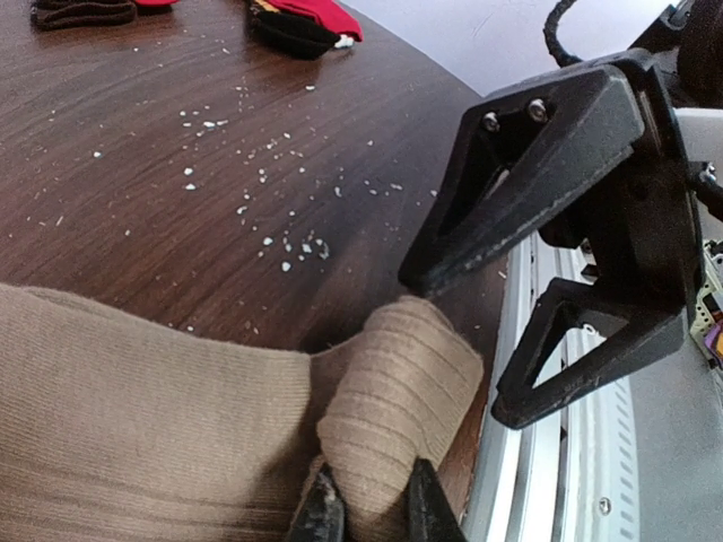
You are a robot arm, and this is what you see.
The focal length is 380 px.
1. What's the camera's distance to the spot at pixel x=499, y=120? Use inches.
4.4 in
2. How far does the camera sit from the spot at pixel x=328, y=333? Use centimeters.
13.7 cm
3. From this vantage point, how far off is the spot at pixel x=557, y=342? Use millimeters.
147 mm
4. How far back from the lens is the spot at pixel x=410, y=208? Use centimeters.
21.5 cm
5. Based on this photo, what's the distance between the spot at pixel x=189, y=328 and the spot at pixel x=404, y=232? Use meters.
0.123 m
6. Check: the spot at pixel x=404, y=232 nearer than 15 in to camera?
Yes
